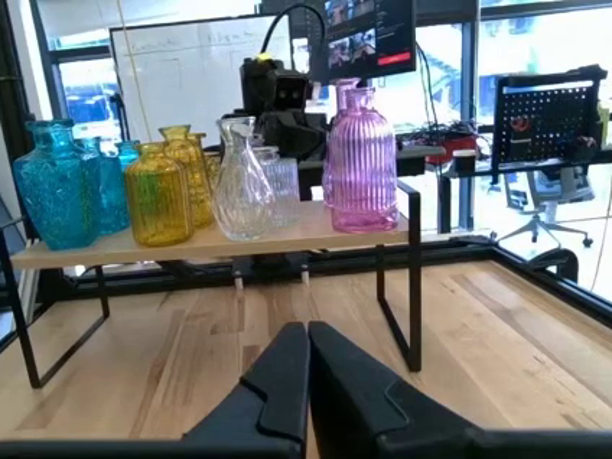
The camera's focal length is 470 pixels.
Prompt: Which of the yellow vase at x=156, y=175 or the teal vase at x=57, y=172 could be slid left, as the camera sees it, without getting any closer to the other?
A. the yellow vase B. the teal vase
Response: B

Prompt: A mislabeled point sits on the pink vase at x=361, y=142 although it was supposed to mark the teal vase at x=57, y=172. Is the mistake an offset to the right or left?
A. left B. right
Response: B

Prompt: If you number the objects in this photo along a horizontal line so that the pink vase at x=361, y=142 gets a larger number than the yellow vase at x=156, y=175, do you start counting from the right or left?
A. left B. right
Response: A

